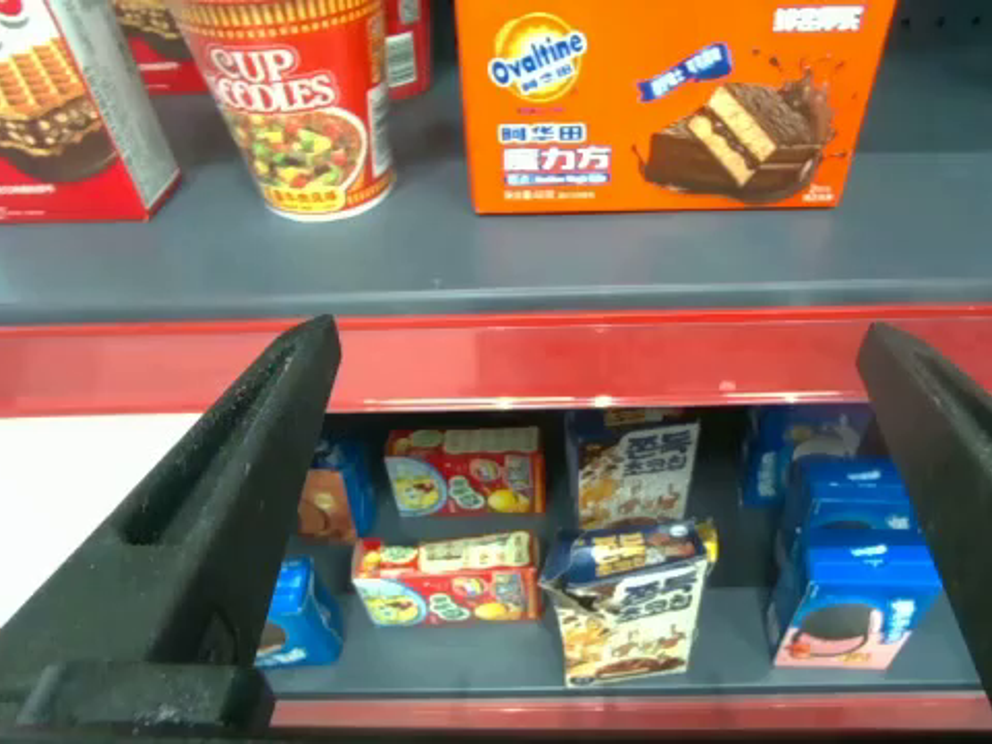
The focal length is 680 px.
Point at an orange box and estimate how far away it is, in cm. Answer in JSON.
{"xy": [680, 102], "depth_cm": 28.5}
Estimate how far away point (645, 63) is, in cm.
27.4
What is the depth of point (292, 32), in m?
0.263
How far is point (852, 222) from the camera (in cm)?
31.4
